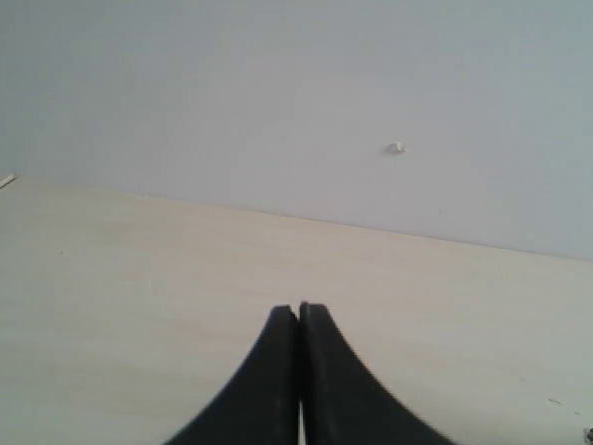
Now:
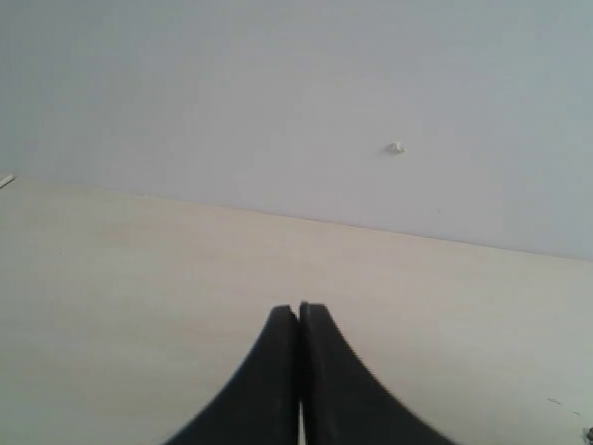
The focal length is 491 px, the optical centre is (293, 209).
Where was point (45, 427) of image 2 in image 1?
[44, 427]
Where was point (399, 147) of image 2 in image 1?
[399, 147]
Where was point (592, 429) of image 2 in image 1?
out of view
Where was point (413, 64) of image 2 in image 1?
[413, 64]
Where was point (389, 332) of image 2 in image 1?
[389, 332]
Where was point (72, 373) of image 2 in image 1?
[71, 373]
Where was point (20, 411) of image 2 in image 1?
[19, 411]
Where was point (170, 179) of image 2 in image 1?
[170, 179]
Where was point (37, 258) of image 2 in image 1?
[37, 258]
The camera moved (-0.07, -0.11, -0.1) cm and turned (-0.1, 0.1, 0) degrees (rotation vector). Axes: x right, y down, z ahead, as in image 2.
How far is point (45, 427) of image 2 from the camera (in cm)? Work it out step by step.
In image 1: (44, 427)
Lens distortion: small
Without the rotation = (44, 427) rotated by (0.1, -0.1, 0) degrees = (43, 426)
Shift in x = 43 - 45 = -2 px, too small to triangulate
Depth by eye ~ 34.3 cm
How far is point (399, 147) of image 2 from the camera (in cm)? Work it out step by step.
In image 1: (399, 147)
Lens distortion: small
Without the rotation = (399, 147) rotated by (0.1, -0.1, 0) degrees = (398, 146)
Shift in x = 398 - 399 = -1 px, too small to triangulate
Depth by eye ~ 65.2 cm
